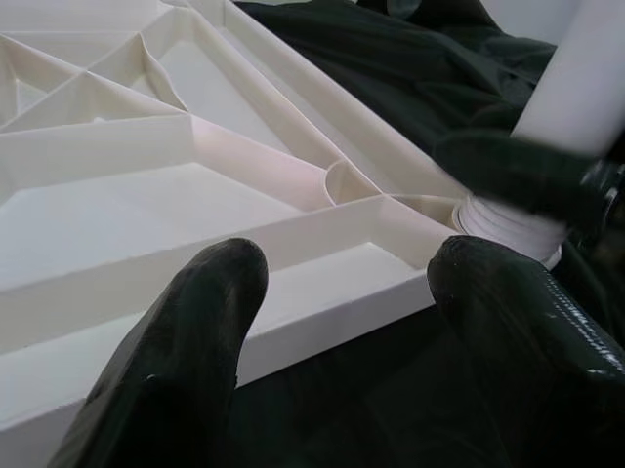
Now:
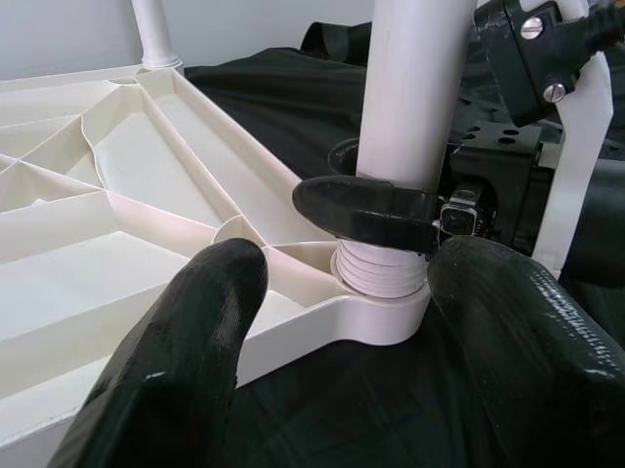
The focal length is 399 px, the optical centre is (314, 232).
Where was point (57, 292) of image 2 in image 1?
[140, 221]
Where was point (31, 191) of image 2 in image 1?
[93, 107]
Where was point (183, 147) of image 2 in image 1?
[258, 81]
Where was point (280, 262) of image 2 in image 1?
[399, 215]
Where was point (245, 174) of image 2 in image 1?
[321, 119]
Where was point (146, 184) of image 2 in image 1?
[215, 117]
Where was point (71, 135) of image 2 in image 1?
[130, 52]
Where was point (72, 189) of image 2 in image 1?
[150, 109]
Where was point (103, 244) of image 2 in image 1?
[180, 175]
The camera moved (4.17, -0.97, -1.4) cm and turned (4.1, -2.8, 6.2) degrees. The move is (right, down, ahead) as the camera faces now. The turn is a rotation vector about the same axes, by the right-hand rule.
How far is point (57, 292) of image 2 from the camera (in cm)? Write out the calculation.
In image 1: (140, 221)
Lens distortion: small
Corrected for the turn = (140, 221) rotated by (-4.1, 2.8, -6.2) degrees = (164, 267)
Disparity in x = 164 - 57 = 107 px
Pixels from centre = 164 - 314 = -150 px
Depth = (focal length · move right - pixels from centre · move ahead) / disparity = (399 · 4.17 - (-150) · (-1.4)) / 107 = (1663.83 - 210) / 107 = 1453.83 / 107 = 13.6 cm
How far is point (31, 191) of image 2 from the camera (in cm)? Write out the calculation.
In image 1: (93, 107)
Lens distortion: small
Corrected for the turn = (93, 107) rotated by (-4.1, 2.8, -6.2) degrees = (111, 163)
Disparity in x = 111 - 31 = 80 px
Pixels from centre = 111 - 314 = -203 px
Depth = (focal length · move right - pixels from centre · move ahead) / disparity = (399 · 4.17 - (-203) · (-1.4)) / 80 = (1663.83 - 284.2) / 80 = 1379.63 / 80 = 17.2 cm
